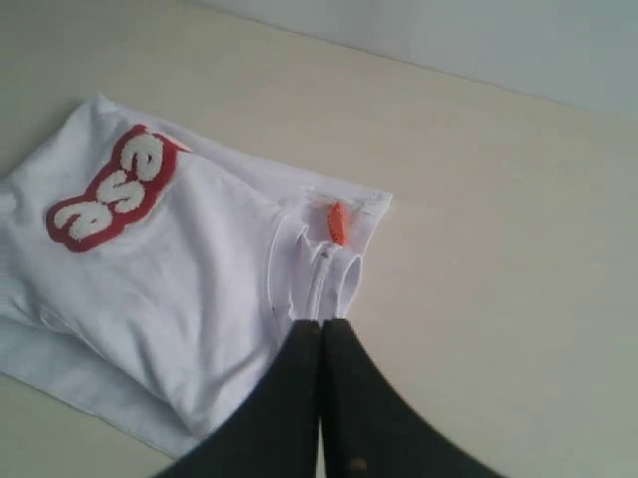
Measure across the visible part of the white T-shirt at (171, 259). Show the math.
Actual size ≈ 25.3 cm
Endpoints: (116, 423), (212, 142)
Apparent size = √((212 − 116)² + (423 − 142)²) = 297 px
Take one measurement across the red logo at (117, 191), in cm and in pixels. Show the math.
Actual size ≈ 12.0 cm
Endpoints: (65, 244), (170, 139)
Apparent size = √((170 − 65)² + (244 − 139)²) = 148 px
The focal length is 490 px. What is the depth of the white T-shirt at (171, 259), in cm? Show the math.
Distance = focal length × actual size ÷ apparent size = 490 × 25.3 ÷ 297 = 41.7 cm
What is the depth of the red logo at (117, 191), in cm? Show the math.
Distance = focal length × actual size ÷ apparent size = 490 × 12.0 ÷ 148 = 39.7 cm
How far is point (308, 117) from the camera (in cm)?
51.8
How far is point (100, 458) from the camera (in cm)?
31.9
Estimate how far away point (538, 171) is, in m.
0.482
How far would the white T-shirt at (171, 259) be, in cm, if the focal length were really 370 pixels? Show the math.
Distance = focal length × actual size ÷ apparent size = 370 × 25.3 ÷ 297 = 31.5 cm
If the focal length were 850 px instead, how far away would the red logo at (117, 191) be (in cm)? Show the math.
Distance = focal length × actual size ÷ apparent size = 850 × 12.0 ÷ 148 = 68.9 cm
